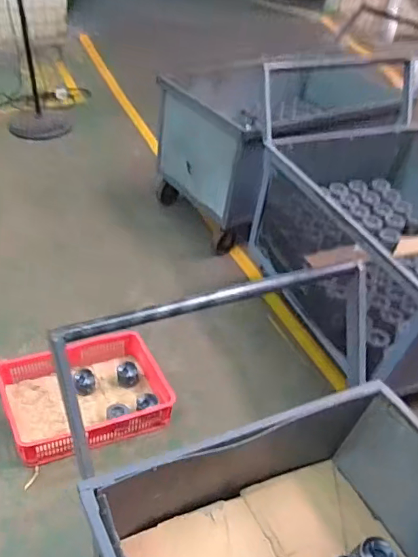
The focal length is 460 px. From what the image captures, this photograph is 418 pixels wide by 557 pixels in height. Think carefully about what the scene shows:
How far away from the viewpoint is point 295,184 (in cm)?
202.1

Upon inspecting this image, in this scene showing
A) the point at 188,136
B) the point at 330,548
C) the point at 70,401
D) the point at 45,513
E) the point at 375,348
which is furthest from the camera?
the point at 188,136

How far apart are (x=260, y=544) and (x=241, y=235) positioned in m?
1.801

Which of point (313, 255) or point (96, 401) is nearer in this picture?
point (96, 401)

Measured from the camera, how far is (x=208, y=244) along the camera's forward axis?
2.654 metres

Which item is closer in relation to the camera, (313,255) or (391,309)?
(391,309)

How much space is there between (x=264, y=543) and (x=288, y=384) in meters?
0.918

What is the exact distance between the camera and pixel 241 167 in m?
2.330

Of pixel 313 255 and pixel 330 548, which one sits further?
pixel 313 255

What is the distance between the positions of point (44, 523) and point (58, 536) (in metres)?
0.065

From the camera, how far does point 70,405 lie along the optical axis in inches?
32.00

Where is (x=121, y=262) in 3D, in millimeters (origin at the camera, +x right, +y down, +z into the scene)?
(-500, -58, 2575)

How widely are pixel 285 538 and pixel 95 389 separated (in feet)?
3.264

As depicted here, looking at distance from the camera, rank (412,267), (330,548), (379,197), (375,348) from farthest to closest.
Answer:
(379,197)
(412,267)
(375,348)
(330,548)

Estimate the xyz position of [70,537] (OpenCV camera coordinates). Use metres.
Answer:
(-0.435, 0.810, 1.234)

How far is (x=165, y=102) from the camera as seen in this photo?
2.738m

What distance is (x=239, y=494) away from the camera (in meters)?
1.137

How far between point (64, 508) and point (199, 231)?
1.792m

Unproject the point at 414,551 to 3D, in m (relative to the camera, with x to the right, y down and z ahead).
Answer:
(0.508, 0.675, 1.071)

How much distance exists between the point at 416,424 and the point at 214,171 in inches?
67.07

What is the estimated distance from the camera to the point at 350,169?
7.893 ft

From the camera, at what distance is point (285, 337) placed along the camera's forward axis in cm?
200.0

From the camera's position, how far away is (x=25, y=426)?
148.8 cm
